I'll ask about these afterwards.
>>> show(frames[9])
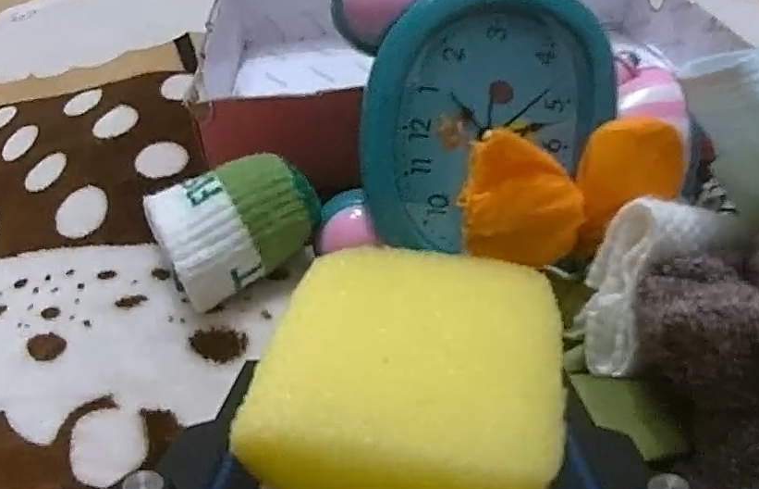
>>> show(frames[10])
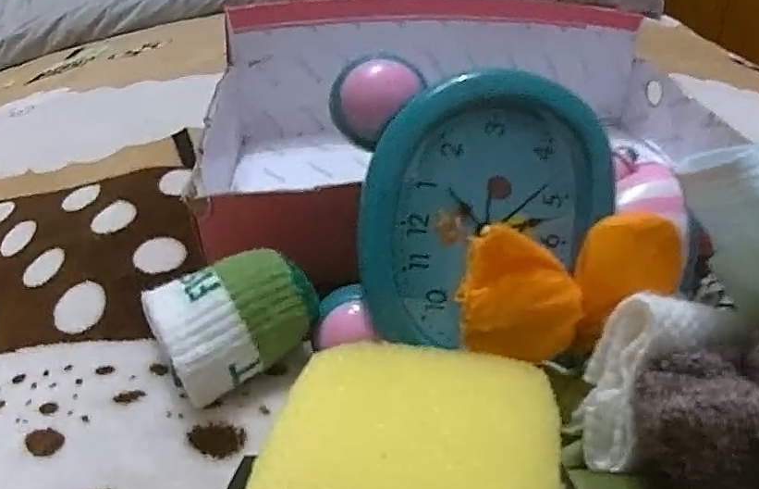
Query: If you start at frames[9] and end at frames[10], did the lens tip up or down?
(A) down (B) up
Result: (B)
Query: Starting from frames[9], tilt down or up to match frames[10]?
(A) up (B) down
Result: (A)
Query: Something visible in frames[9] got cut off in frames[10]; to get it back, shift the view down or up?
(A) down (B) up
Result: (A)
